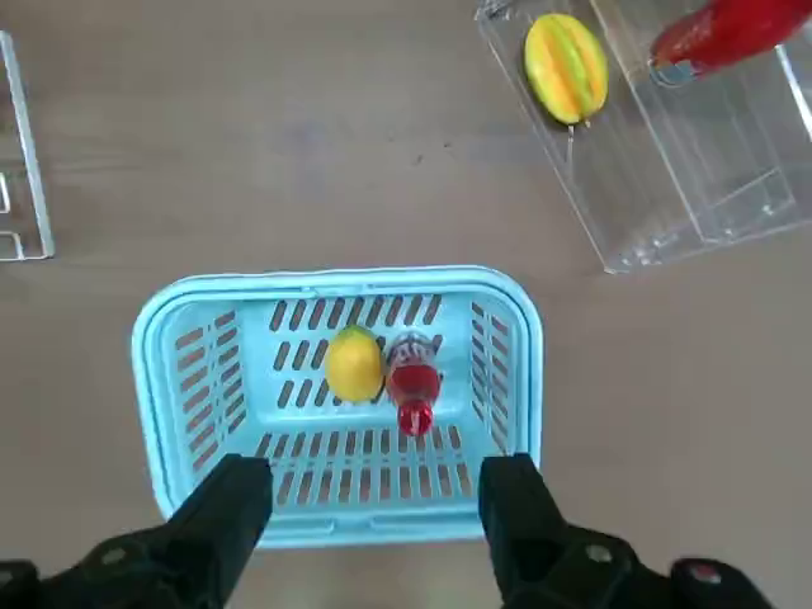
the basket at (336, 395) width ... 320 mm
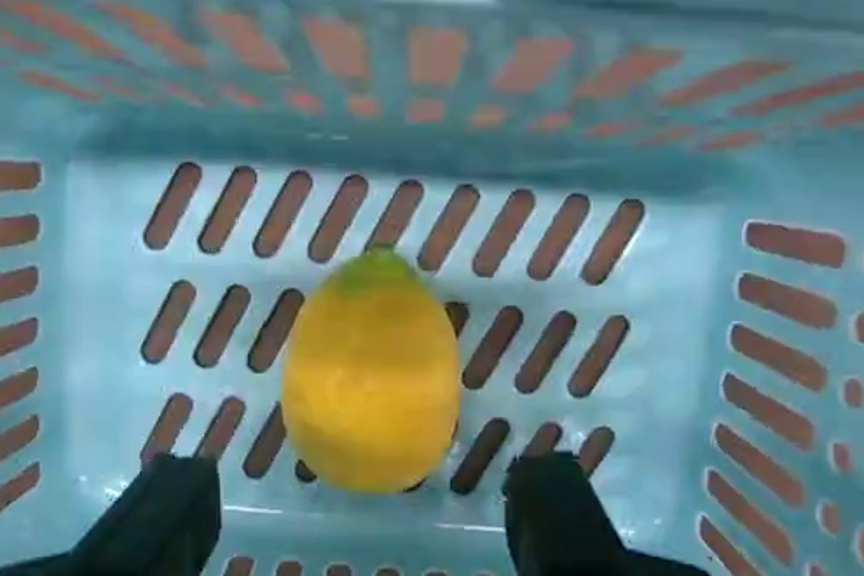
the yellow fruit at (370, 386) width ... 62 mm
